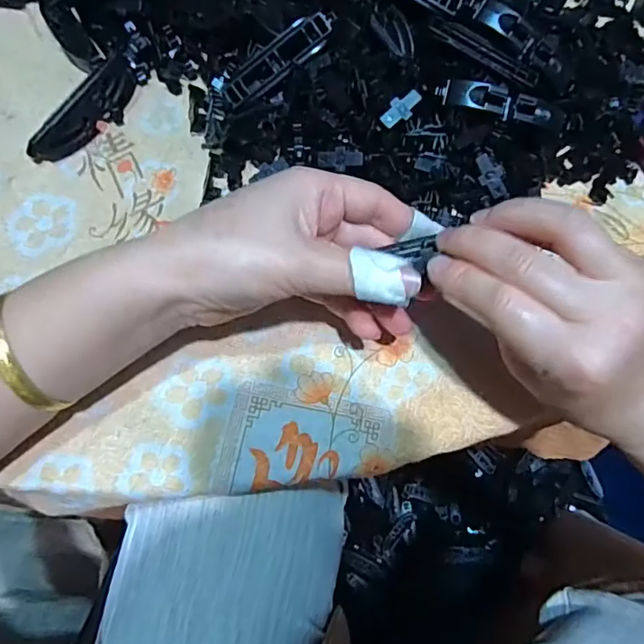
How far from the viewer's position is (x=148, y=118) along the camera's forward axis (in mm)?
343

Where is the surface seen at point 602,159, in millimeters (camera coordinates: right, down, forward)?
(182, -106, 324)

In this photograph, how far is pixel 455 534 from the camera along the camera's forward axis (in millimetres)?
864

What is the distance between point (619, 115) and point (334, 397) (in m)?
0.249

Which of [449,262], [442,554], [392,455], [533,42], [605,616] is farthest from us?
[442,554]

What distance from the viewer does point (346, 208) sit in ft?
0.783

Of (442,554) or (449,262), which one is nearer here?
(449,262)

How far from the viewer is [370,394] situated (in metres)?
0.282

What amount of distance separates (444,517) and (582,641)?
56.2 cm

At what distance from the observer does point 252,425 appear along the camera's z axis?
10.94 inches

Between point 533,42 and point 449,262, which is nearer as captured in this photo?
point 449,262

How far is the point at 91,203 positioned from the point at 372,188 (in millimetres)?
180

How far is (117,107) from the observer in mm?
337

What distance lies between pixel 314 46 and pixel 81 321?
202 millimetres

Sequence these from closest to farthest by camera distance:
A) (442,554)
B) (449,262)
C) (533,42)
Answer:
(449,262)
(533,42)
(442,554)

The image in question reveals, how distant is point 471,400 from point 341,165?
148 mm

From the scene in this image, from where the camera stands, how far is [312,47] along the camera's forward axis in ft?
0.992

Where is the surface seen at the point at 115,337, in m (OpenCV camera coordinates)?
(-0.086, 0.006, 0.232)

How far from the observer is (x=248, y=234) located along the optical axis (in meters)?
0.209

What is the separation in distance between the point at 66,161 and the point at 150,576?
247mm

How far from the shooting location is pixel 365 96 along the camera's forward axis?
0.298 metres

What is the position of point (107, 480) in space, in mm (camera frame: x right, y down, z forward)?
(-103, 76, 273)

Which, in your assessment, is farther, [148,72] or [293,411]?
[148,72]
